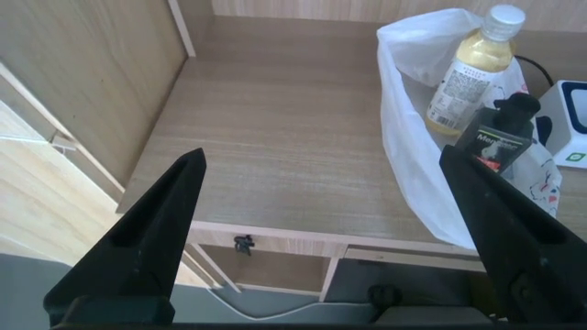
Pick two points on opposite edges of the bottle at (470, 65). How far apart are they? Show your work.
True size ≈ 5.4 cm
Endpoints: (456, 55), (492, 81)
Apparent size = sqrt((492 - 456)^2 + (81 - 55)^2) = 44 px
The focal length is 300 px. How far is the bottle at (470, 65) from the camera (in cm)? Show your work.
Distance = focal length * true size / apparent size = 300 * 5.4 / 44 = 36.8 cm
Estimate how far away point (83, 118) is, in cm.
35.6
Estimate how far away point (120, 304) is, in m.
0.065
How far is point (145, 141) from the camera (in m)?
0.481
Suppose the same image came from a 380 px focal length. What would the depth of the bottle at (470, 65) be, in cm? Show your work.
Distance = focal length * true size / apparent size = 380 * 5.4 / 44 = 46.6 cm
